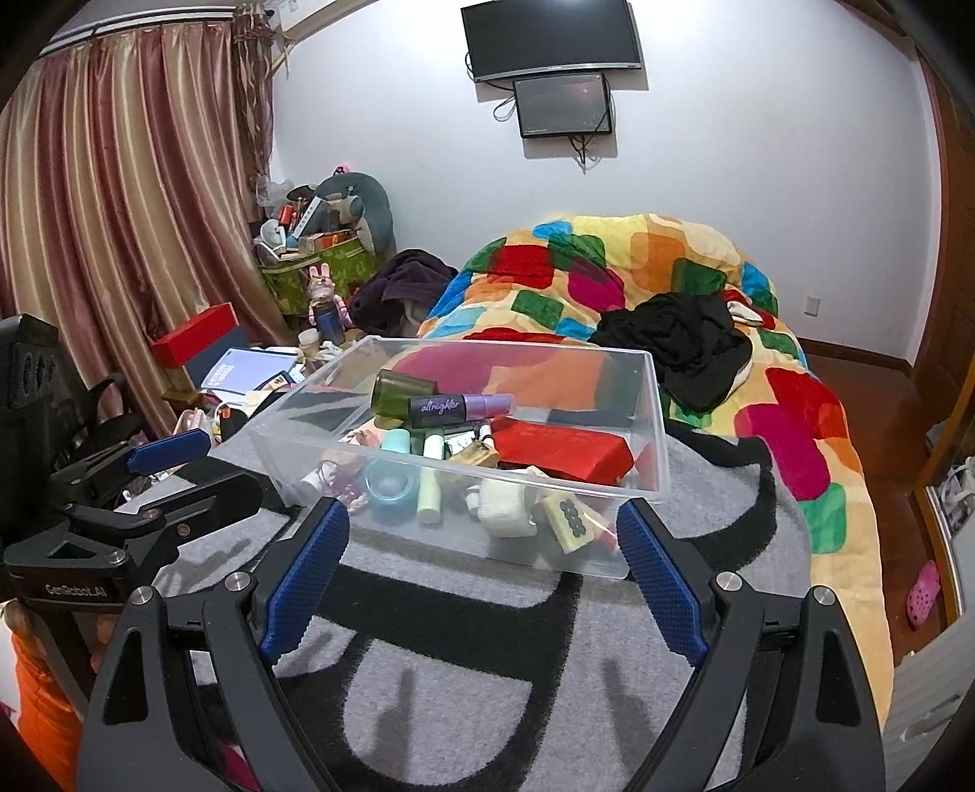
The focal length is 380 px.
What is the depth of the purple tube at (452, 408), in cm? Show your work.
Real span ~ 8.7 cm
Edge pixels: (408, 413), (513, 403)
Span in the image = sqrt((513 - 408)**2 + (413 - 403)**2) = 105 px
Depth = focal length * real span / span in the image = 380 * 8.7 / 105 = 31.5 cm
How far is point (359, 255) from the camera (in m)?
1.72
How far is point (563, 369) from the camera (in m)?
0.30
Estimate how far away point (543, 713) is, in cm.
12.8
